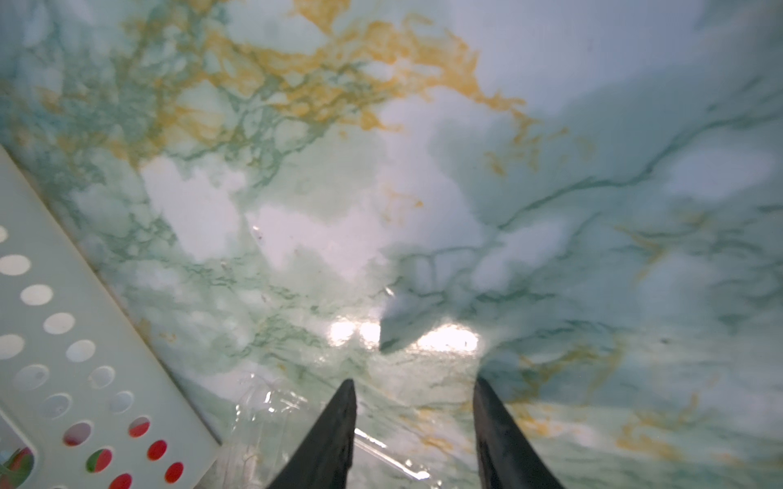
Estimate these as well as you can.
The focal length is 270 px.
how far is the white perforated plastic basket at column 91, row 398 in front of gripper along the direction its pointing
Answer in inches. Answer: Approx. 0.7 inches
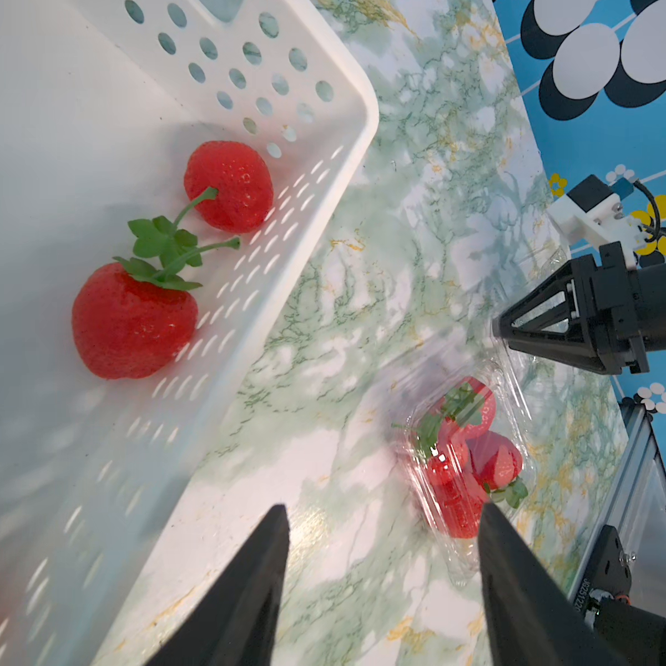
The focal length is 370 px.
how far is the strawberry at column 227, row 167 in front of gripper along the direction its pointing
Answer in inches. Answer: Approx. 4.7 inches
